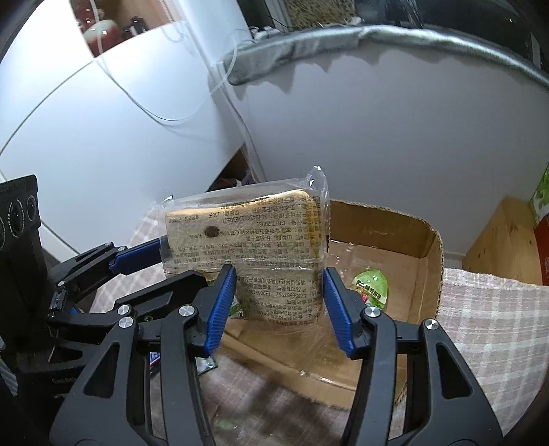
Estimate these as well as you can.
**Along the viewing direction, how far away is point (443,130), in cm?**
38 centimetres

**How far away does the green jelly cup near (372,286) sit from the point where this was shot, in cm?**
17 centimetres

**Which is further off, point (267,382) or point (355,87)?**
point (355,87)

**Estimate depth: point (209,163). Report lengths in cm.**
62 centimetres

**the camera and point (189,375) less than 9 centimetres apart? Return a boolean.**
true

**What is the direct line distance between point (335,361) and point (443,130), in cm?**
56 centimetres

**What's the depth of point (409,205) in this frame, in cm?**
62 centimetres

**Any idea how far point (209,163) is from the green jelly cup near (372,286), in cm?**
58 centimetres

